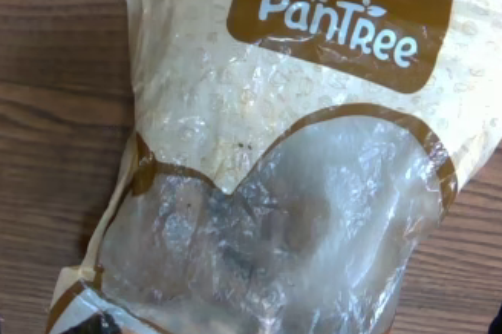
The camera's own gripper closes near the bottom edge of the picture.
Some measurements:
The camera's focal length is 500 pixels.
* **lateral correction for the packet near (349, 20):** right
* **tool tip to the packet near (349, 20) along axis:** 9.1 cm
